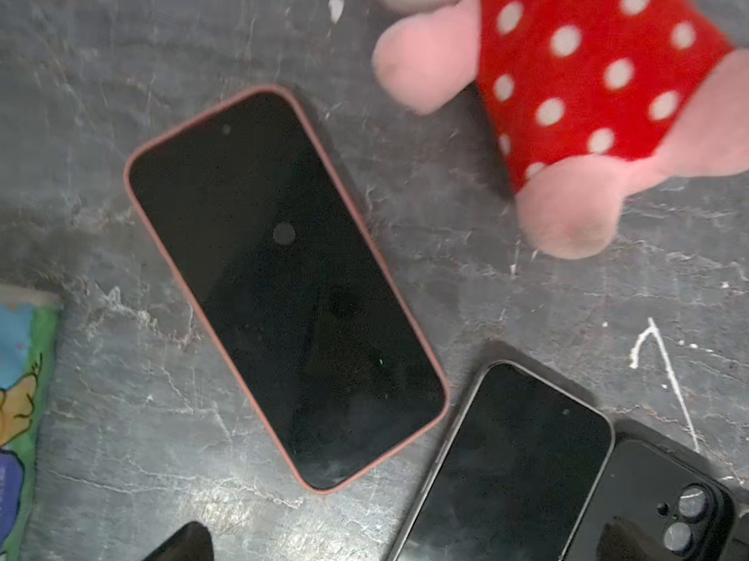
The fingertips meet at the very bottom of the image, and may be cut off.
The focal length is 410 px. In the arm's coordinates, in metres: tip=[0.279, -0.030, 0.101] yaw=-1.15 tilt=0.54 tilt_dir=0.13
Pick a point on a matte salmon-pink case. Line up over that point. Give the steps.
Matte salmon-pink case: at (390, 445)
Going straight down, the gripper lands at: (375, 455)
Error right in the image ≈ 0.007 m
Error up in the image ≈ 0.003 m
Image right, in the arm's axes = (cos(yaw), sin(yaw)) = (cos(-1.15), sin(-1.15)) = (0.408, -0.913)
Image up, in the arm's axes = (-sin(yaw), cos(yaw)) = (0.913, 0.408)
Move = error right × image right + error up × image up = 0.007 × (0.408, -0.913) + 0.003 × (0.913, 0.408) = (0.006, -0.005) m
New position = tip + move = (0.279, -0.030) + (0.006, -0.005) = (0.285, -0.035) m
Length of the move = √(0.006² + (-0.005)²) = 0.008 m
Lined up already (within 0.02 m)? 0.008 < 0.02, so yes
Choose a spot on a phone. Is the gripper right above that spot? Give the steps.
Phone: at (287, 288)
Going straight down, the gripper lands at: (375, 455)
Error right in the image ≈ -0.037 m
Error up in the image ≈ 0.066 m
Image right, in the arm's axes = (cos(yaw), sin(yaw)) = (cos(-1.15), sin(-1.15)) = (0.408, -0.913)
Image up, in the arm's axes = (-sin(yaw), cos(yaw)) = (0.913, 0.408)
Move = error right × image right + error up × image up = -0.037 × (0.408, -0.913) + 0.066 × (0.913, 0.408) = (0.045, 0.061) m
New position = tip + move = (0.279, -0.030) + (0.045, 0.061) = (0.324, 0.031) m
Length of the move = √(0.045² + 0.061²) = 0.076 m
Lined up (within 0.02 m)? 0.076 ≥ 0.02, so no
